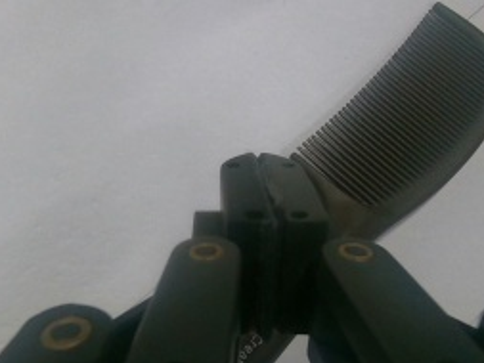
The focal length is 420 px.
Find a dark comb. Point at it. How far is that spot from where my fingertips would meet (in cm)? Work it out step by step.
Where the fingertips would meet: pixel (248, 211), depth ≈ 10.8 cm
Dark comb: pixel (396, 142), depth ≈ 16.4 cm
Forward = object depth - fingertip depth = 16.4 - 10.8 = 5.6 cm
Right of the fingertips ≈ 6.1 cm
Down from the fingertips ≈ -3.0 cm
Total distance = √(forward² + right² + down²) = √(5.6² + 6.1² + (-3.0)²) = 8.8 cm
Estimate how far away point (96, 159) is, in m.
0.158
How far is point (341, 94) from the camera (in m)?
0.172
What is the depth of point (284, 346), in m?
0.150
